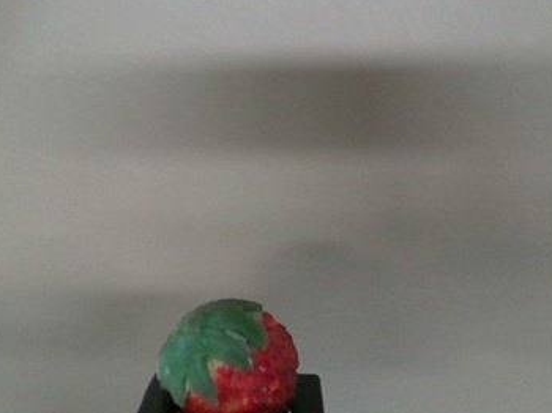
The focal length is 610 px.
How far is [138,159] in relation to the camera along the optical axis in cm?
21.2

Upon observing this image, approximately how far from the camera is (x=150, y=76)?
20.0 centimetres

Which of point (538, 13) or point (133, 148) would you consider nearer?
point (538, 13)

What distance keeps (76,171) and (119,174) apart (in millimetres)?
15

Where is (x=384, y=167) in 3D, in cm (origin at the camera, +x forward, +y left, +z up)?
(20.6, -3.6, 1.3)

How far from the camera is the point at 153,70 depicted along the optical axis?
7.85 inches

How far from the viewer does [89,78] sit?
0.662ft

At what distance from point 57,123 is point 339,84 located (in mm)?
97

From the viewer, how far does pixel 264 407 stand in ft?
0.445

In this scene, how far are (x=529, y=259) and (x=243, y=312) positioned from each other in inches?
4.68

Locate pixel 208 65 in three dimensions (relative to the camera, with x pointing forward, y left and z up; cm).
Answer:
(19.8, 2.2, 4.6)

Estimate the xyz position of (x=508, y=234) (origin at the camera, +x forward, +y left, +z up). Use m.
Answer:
(0.211, -0.080, -0.009)

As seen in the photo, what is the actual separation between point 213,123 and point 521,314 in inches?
5.11

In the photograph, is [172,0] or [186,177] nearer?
[172,0]

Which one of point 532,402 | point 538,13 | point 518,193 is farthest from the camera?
point 532,402

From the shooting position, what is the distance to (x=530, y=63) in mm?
190

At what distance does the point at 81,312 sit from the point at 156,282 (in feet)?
0.112

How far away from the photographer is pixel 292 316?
0.755ft

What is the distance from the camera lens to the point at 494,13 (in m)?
0.185

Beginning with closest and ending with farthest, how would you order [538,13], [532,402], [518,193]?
[538,13]
[518,193]
[532,402]

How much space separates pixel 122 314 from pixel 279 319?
6.1cm

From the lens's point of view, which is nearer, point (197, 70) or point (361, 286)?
point (197, 70)

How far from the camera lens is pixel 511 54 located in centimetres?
18.9
